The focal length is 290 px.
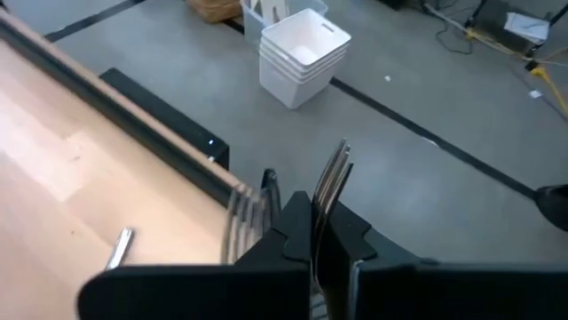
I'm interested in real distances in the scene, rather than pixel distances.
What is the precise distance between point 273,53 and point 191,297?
1.465m

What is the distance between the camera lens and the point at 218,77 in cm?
163.7

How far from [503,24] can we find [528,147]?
1124 mm

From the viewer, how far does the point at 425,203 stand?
4.583 ft

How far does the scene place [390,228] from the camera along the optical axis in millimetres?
1301

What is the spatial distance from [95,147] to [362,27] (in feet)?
7.192

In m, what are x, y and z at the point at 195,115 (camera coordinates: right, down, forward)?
(-0.445, -0.219, 1.477)

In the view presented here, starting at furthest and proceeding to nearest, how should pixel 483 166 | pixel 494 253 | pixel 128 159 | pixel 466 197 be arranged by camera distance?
pixel 483 166, pixel 466 197, pixel 494 253, pixel 128 159

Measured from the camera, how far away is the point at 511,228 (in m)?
1.391

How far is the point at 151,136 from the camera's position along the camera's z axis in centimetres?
34.7

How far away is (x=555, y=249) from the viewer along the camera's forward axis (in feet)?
4.472

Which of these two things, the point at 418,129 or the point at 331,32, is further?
the point at 418,129

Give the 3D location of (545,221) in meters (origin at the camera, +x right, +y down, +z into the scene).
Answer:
(1.318, 0.320, 1.439)

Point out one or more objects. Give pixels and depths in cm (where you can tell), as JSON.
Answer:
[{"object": "tines", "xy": [321, 204], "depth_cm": 9.2}, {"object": "fork", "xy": [335, 171]}]

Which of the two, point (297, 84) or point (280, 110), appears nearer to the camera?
point (297, 84)

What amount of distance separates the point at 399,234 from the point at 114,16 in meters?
2.051

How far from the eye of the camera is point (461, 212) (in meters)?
1.396

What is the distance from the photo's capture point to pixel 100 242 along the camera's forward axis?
28.8cm
